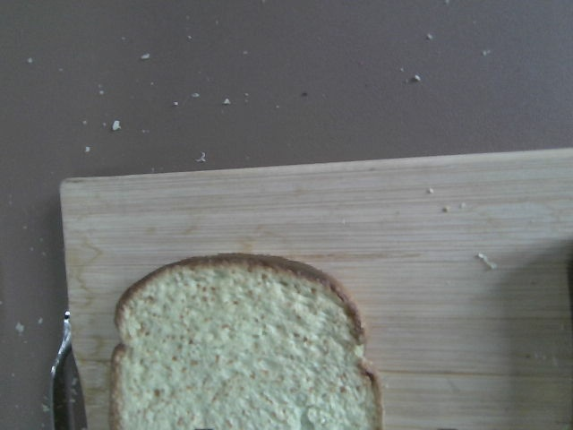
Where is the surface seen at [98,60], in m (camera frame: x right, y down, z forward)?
(-0.095, -0.076, 0.206)

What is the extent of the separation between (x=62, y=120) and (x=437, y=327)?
20.5cm

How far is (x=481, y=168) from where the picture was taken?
16.6 centimetres

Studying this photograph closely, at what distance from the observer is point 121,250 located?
0.19 metres

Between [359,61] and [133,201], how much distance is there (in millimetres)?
119

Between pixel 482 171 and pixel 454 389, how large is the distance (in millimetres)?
90

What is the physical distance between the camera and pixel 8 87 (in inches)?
8.51

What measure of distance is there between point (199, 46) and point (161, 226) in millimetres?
87

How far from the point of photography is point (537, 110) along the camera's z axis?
173 mm

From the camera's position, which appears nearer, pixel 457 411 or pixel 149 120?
pixel 457 411

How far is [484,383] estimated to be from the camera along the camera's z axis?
169mm

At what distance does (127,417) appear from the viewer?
0.576 ft

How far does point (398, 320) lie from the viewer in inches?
6.79

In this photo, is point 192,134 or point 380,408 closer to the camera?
point 380,408

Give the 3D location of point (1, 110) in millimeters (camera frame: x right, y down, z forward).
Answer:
(-151, -54, 218)

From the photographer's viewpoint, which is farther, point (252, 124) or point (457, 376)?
point (252, 124)

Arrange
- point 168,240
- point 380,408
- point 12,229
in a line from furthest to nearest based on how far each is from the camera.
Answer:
point 12,229
point 168,240
point 380,408

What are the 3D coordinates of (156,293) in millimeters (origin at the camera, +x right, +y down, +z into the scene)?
(-55, 33, 173)

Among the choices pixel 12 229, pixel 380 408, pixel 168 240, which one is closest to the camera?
pixel 380 408

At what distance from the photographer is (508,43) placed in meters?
0.17

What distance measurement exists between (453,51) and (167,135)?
13.6 centimetres

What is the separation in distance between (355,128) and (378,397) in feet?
0.37

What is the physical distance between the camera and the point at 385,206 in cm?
17.1
